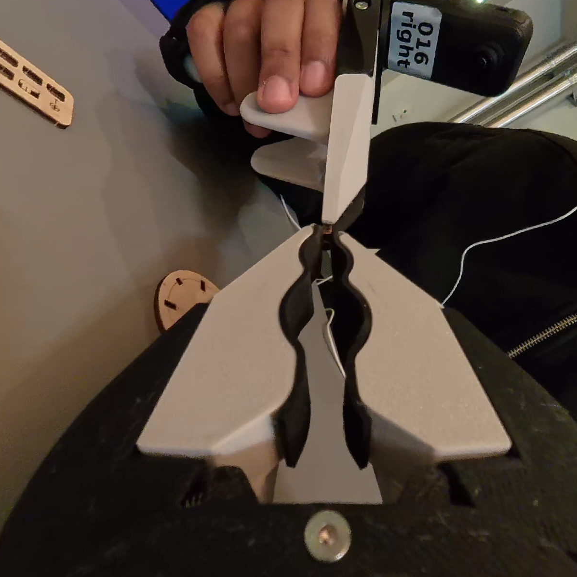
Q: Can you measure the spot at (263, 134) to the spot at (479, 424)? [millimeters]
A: 210 mm
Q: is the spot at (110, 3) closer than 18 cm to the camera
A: No
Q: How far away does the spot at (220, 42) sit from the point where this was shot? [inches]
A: 8.0 in
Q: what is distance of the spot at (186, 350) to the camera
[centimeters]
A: 8.7 cm
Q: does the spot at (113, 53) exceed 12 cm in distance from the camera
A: Yes
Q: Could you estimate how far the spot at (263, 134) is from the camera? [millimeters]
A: 233 mm
